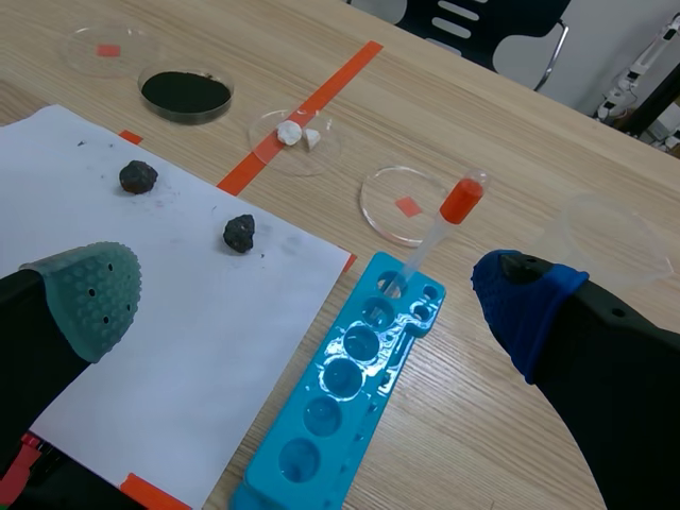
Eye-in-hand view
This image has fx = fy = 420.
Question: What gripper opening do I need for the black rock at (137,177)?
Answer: Around 2.6 cm.

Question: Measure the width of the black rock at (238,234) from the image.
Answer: Around 2.1 cm.

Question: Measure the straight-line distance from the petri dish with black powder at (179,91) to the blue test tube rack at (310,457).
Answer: Around 34.6 cm.

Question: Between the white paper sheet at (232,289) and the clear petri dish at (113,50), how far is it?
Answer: Around 30.2 cm.

